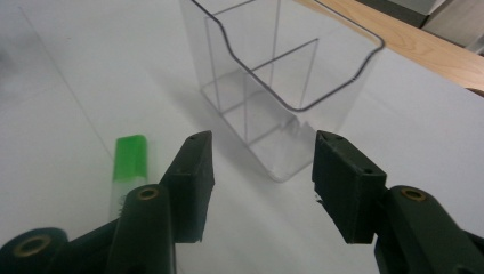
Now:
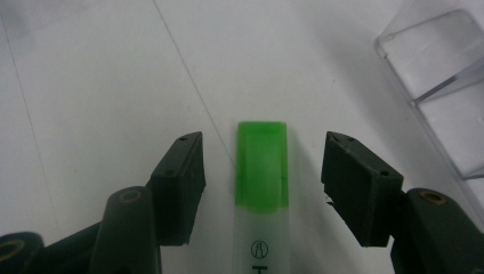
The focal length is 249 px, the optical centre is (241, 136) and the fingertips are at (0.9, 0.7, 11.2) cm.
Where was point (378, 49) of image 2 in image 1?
[202, 93]
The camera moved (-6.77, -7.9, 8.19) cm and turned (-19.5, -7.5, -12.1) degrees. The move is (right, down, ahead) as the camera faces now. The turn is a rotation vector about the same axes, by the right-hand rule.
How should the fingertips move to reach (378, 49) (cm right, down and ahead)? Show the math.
Same point in image 1: (202, 93)
Lens distortion: small
With the camera's turn undone = (202, 93) rotated by (19.5, 7.5, 12.1) degrees = (253, -7)
Shift in x = 253 - 378 = -125 px
Pixels from centre = 253 - 241 = 12 px
Depth = (focal length * move right - pixels from centre * move ahead) / shift = (249 * (-6.77) - 12 * 8.19) / (-125) = (-1685.73 - 98.28) / (-125) = -1784.01 / (-125) = 14.3 cm
Right of the camera = (x - centre x) * depth / focal length = (378 - 241) * 14.3 / 249 = 7.9 cm
Down from the camera = (y - centre y) * depth / focal length = (49 - 136) * 14.3 / 249 = -5.0 cm
Offset = (right, down, depth) - fingertips = (7.9, -5.0, 14.3) - (0.9, 0.7, 11.2) = (7.0, -5.7, 3.1) cm
Between the fingers? no
